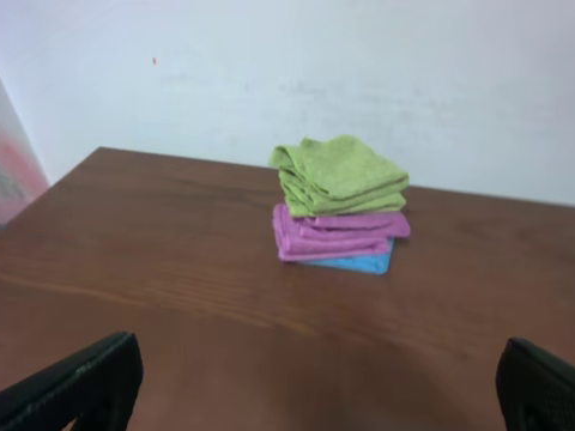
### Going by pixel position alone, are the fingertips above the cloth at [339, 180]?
No.

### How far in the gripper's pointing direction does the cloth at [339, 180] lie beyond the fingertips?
The approach depth from the fingertips to the cloth at [339, 180] is about 41 cm.

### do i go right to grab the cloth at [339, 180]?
Yes

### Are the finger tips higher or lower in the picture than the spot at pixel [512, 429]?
In the picture, the finger tips appear higher than the spot at pixel [512, 429].

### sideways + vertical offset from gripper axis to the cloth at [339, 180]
To line the gripper up with the cloth at [339, 180] in its own frame, it should move 3 cm to the right and 11 cm down.

